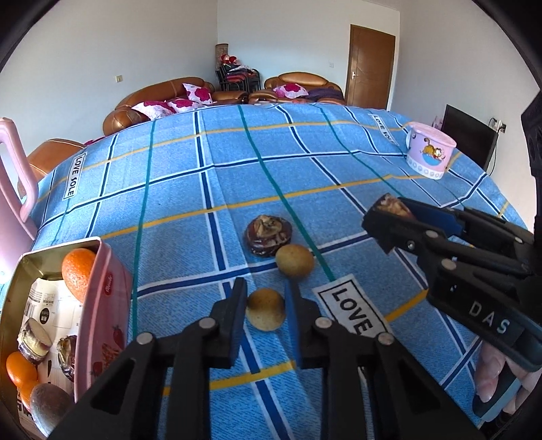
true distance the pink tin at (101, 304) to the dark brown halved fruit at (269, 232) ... 0.131 metres.
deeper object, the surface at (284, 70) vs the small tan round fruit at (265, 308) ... The surface at (284, 70).
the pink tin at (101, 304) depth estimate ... 0.093 metres.
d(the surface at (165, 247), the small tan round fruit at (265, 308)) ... 0.109 metres.
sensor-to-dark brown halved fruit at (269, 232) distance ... 0.157 metres.
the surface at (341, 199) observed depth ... 0.219 metres.
